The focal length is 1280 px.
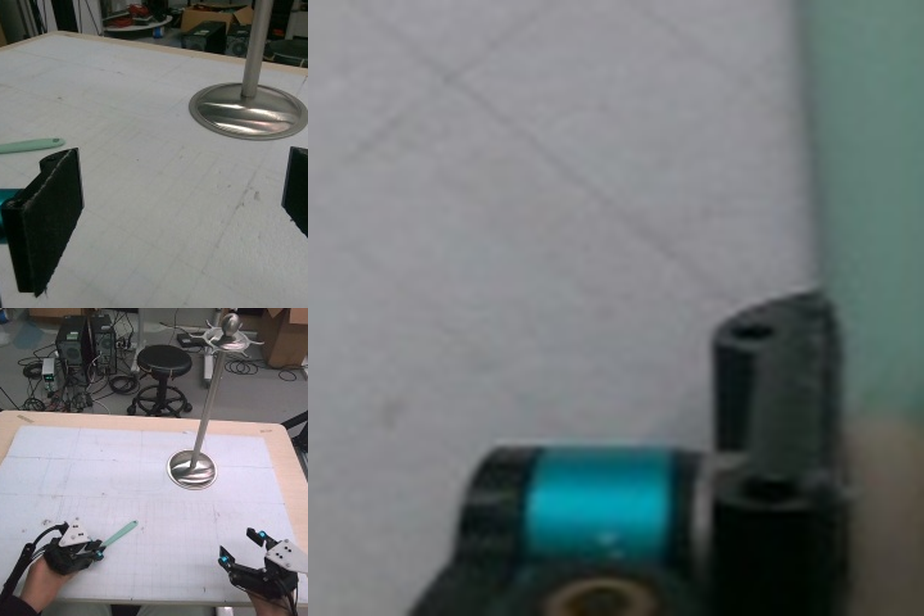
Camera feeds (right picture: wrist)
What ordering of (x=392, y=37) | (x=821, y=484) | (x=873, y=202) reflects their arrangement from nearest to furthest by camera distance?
1. (x=821, y=484)
2. (x=873, y=202)
3. (x=392, y=37)

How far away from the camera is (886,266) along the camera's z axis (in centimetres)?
11.9

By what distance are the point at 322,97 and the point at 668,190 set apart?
39mm

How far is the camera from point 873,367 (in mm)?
100

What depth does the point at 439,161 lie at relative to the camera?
13.4 centimetres

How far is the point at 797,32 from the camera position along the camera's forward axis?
137 millimetres

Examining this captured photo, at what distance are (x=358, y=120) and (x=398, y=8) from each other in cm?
1.5

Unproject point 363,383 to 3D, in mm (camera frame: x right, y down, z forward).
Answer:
(-23, 7, 122)

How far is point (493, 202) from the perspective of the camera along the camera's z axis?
0.131 metres

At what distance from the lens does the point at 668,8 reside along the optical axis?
14.0cm

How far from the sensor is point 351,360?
0.405 ft

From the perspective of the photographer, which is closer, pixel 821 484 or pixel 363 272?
pixel 821 484

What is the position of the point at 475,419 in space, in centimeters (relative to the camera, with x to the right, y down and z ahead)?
(-1.2, 1.0, 11.9)

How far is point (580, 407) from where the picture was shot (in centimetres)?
11.9

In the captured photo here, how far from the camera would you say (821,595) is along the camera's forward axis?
7.1 cm

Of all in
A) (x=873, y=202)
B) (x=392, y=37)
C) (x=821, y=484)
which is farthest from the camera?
(x=392, y=37)

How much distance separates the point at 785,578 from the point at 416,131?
0.260 ft

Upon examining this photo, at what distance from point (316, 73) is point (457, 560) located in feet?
0.251

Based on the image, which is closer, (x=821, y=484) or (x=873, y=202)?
(x=821, y=484)

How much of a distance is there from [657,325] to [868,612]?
0.040m

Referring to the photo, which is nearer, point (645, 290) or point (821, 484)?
point (821, 484)

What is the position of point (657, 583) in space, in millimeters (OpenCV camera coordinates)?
(2, 15, 69)

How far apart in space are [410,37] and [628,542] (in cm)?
8.1
